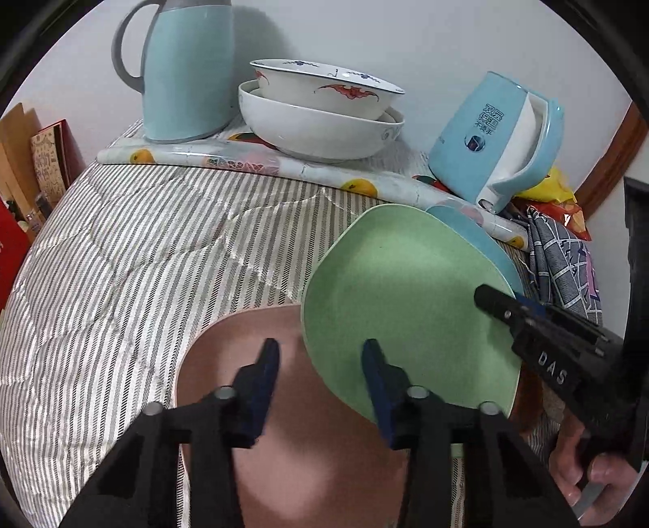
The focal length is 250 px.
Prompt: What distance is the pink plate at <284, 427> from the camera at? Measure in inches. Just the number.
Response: 5.0

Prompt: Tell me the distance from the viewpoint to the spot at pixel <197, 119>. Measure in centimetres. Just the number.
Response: 22.8

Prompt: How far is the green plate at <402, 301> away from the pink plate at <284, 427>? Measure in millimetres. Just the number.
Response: 105

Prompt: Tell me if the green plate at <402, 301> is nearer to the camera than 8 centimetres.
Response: No.

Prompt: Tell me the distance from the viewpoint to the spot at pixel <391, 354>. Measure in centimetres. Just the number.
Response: 13.7

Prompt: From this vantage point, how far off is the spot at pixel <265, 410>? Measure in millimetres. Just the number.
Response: 82

